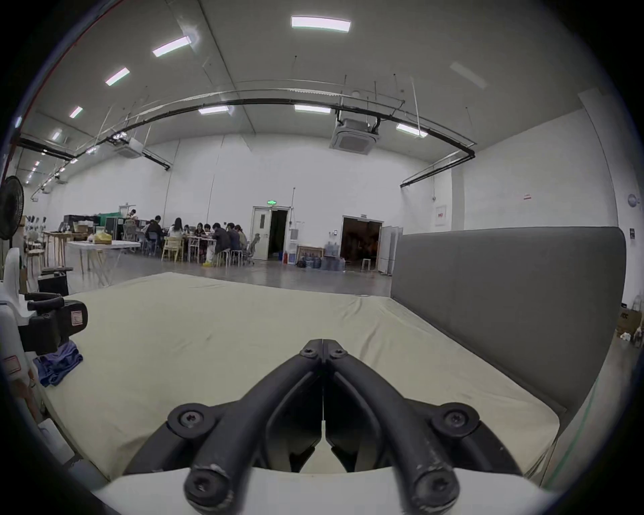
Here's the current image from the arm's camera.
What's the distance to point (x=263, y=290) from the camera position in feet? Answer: 4.3
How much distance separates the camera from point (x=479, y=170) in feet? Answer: 17.4
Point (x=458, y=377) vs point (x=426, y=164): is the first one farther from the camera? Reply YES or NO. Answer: NO.
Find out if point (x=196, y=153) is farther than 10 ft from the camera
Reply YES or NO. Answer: YES.
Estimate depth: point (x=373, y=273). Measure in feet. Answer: 22.9
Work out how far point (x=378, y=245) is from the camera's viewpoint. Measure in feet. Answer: 24.8
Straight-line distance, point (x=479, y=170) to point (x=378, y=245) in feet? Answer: 17.7
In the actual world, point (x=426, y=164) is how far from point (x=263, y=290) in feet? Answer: 30.8
